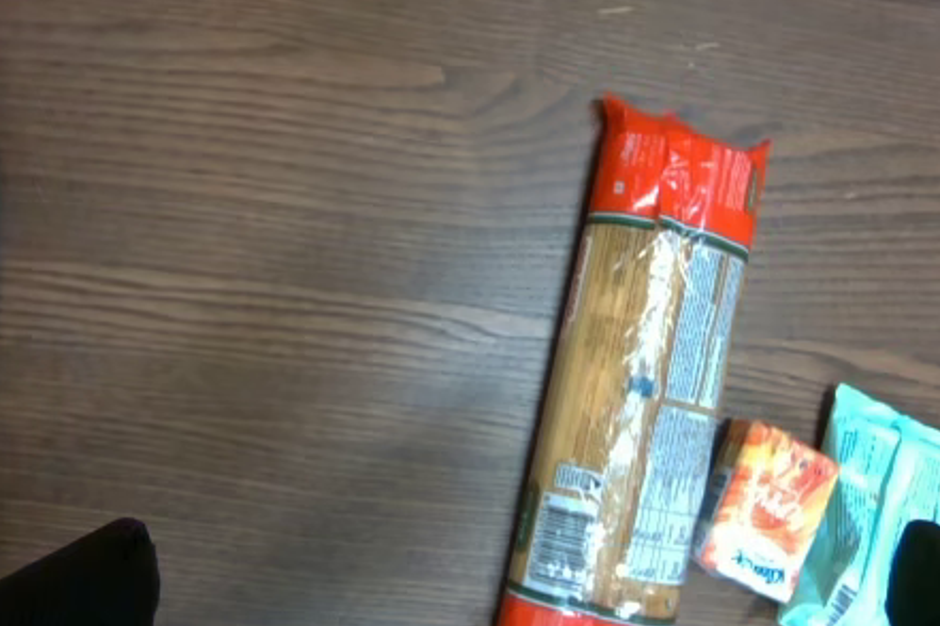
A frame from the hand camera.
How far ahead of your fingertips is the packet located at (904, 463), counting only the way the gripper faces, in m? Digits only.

0.21

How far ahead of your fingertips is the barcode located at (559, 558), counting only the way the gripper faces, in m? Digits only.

0.16

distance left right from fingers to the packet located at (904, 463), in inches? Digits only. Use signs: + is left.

-8

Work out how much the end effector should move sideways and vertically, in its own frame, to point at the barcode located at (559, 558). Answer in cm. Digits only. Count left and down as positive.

(-2, 17)

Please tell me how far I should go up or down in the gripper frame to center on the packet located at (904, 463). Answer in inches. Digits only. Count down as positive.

6

